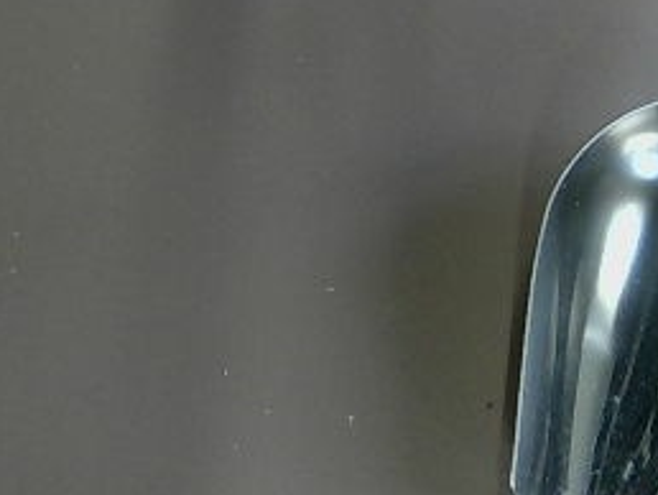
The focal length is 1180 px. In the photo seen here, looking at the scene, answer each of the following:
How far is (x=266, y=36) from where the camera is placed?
0.394m

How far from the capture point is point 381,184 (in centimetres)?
39.3

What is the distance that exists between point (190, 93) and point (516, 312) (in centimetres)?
13.1

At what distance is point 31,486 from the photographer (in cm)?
38.7

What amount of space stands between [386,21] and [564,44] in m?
0.061

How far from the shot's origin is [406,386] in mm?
390

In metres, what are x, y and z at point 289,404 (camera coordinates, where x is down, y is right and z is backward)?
(0.051, -0.013, -0.389)

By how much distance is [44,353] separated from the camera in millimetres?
389

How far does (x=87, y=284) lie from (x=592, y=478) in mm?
173

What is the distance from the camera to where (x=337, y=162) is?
393 millimetres

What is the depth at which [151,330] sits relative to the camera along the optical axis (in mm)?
389

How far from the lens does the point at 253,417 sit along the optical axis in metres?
0.389

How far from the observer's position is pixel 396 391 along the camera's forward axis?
39.0cm

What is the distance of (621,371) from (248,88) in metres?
0.151

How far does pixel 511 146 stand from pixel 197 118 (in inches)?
4.15

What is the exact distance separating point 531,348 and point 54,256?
0.516 feet

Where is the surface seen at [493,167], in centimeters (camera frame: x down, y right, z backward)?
(-2.7, 5.5, -39.3)

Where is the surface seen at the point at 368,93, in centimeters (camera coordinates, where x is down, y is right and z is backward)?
(-5.2, 1.3, -39.4)
